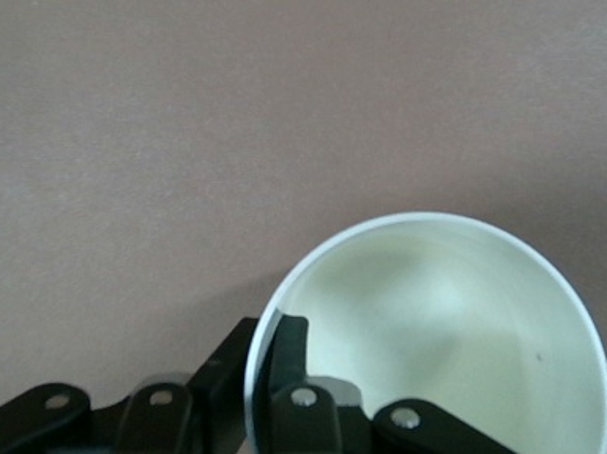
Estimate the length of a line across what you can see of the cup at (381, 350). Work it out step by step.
True size ~ 7.7 cm
Opposite edges: (252, 347), (605, 356)
Size in the image = sqrt((605 - 252)**2 + (356 - 347)**2) = 353 px
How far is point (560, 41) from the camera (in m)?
0.221
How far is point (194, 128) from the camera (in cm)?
22.4
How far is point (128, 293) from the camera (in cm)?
21.9
